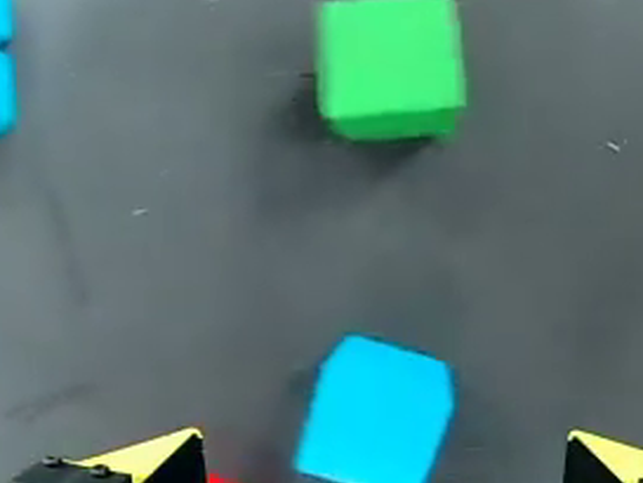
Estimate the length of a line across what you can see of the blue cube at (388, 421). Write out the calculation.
Physical size ≈ 3.0 cm
Opposite edges: (314, 399), (443, 437)
Apparent size = √((443 − 314)² + (437 − 399)²) = 134 px
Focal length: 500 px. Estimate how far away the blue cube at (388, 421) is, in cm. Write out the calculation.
Depth = focal length × physical size ÷ apparent size = 500 × 3.0 ÷ 134 = 11.2 cm
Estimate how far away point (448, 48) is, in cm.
10.2
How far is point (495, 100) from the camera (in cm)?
13.0
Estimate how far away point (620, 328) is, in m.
0.130
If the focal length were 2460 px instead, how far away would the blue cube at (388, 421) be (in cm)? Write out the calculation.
Depth = focal length × physical size ÷ apparent size = 2460 × 3.0 ÷ 134 = 55.1 cm
